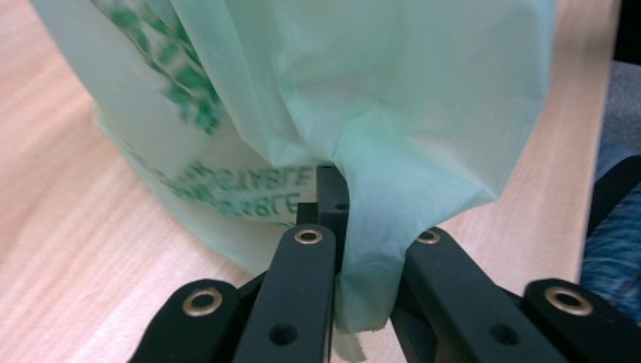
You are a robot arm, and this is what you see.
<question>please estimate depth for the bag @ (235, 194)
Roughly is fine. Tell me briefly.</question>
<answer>The camera is 155 millimeters from the bag @ (235, 194).</answer>
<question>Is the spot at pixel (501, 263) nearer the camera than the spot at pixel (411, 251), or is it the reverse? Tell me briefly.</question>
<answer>Going with the spot at pixel (411, 251).</answer>
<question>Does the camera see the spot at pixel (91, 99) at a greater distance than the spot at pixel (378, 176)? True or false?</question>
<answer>True</answer>
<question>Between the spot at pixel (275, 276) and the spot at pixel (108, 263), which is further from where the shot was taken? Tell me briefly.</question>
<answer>The spot at pixel (108, 263) is the more distant one.</answer>
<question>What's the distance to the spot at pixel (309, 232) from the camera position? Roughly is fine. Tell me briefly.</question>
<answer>Maybe 77 millimeters.</answer>
